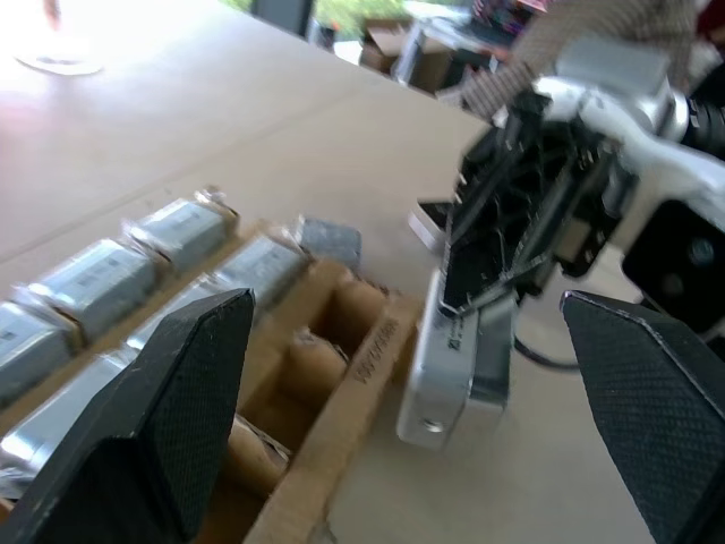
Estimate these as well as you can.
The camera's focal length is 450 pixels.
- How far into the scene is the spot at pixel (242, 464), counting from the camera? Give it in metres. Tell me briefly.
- Looks like 0.159 m.
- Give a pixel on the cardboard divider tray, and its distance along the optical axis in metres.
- (339, 373), 0.189 m
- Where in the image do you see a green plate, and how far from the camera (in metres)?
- I can't answer that: there isn't a green plate in the photo.
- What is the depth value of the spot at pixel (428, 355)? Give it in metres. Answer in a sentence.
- It's roughly 0.107 m from the lens.
